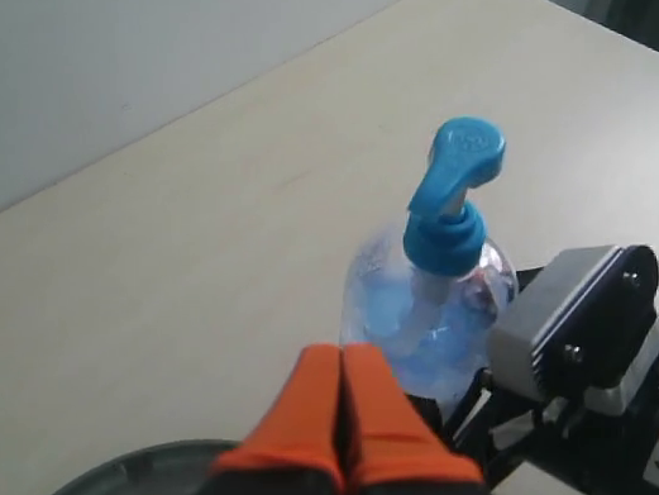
depth reading for the spot at (x=496, y=295): 28.1 cm
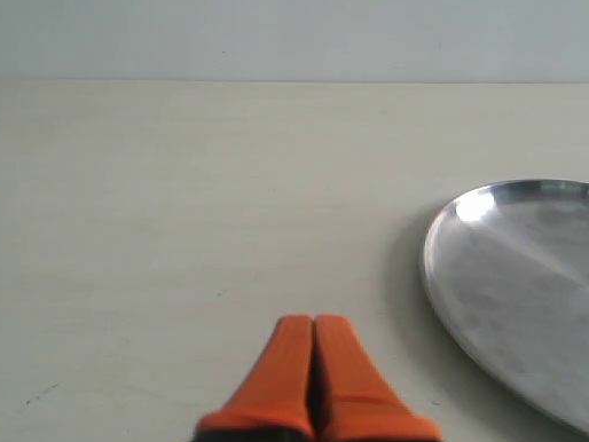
depth reading for the spot at (x=295, y=70): 66.1 cm
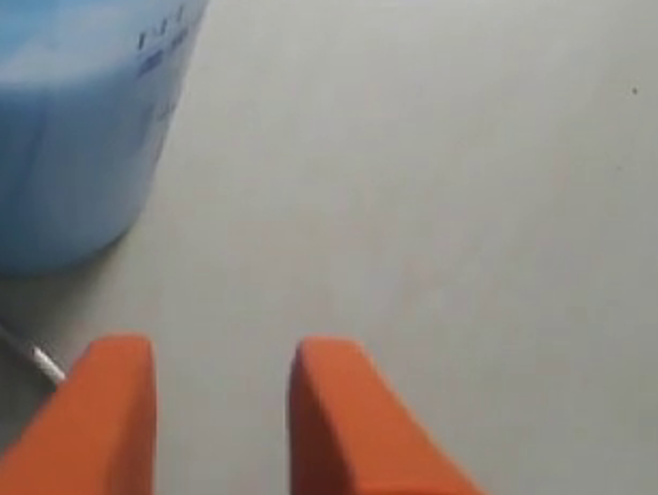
depth reading for the spot at (x=219, y=266): 31.6 cm
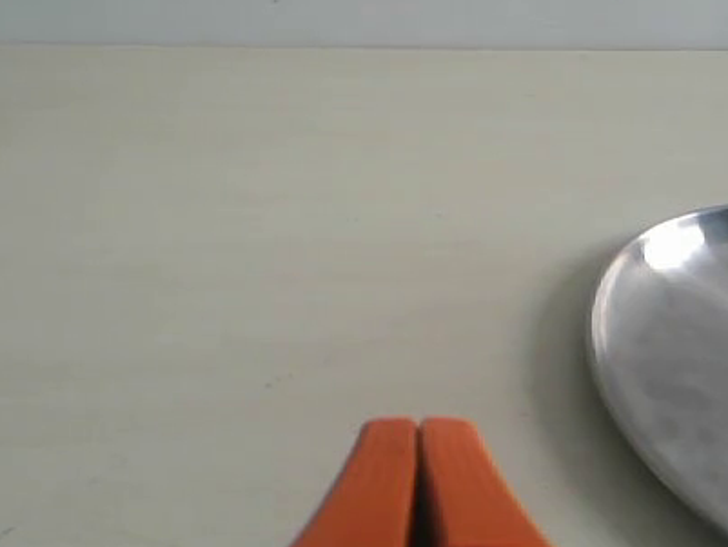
depth reading for the spot at (x=215, y=429): 35.8 cm
